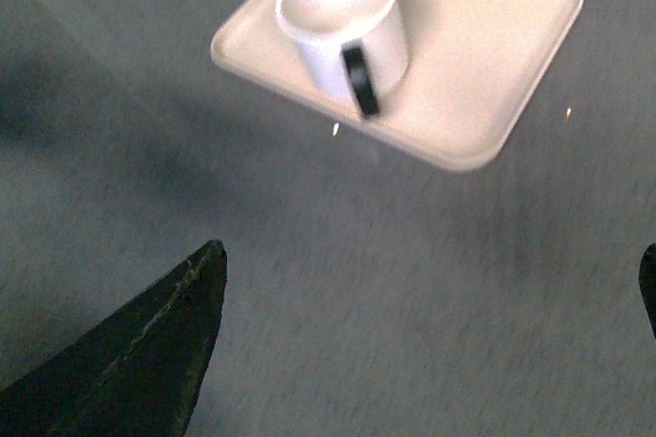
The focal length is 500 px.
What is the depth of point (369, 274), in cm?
34.5
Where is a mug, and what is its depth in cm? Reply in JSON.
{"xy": [338, 8], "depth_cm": 42.5}
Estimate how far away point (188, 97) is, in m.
0.469
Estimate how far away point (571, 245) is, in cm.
33.1
